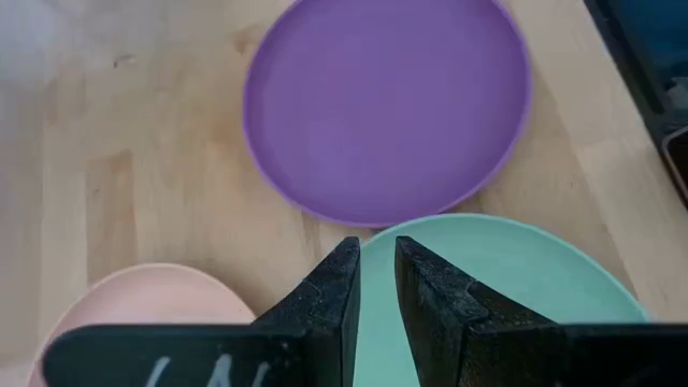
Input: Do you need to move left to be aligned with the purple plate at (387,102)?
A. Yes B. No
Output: B
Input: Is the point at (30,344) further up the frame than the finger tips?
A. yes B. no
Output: B
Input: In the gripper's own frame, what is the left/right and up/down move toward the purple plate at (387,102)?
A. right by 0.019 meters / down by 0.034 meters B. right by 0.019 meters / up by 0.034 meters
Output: B
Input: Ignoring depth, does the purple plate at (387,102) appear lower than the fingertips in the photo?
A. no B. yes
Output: A
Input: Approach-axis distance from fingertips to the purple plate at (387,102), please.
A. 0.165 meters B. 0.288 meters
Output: A
